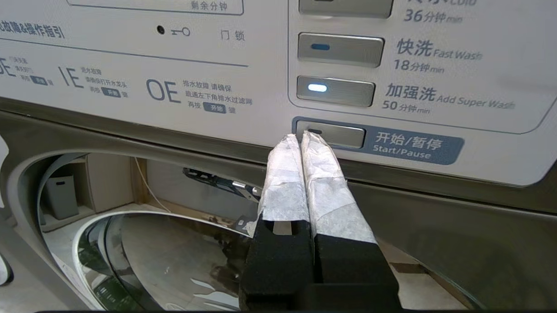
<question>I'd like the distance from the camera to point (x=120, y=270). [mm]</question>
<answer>around 452 millimeters</answer>
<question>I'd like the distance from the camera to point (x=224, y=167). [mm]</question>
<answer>around 166 millimeters</answer>
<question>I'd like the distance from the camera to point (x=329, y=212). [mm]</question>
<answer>around 89 millimeters</answer>
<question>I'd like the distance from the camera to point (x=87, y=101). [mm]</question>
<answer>around 170 millimeters</answer>
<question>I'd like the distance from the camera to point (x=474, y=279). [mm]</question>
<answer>around 158 millimeters</answer>
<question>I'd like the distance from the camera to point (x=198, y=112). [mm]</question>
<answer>around 157 millimeters</answer>
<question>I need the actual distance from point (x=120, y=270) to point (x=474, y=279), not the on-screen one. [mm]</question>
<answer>around 473 millimeters</answer>
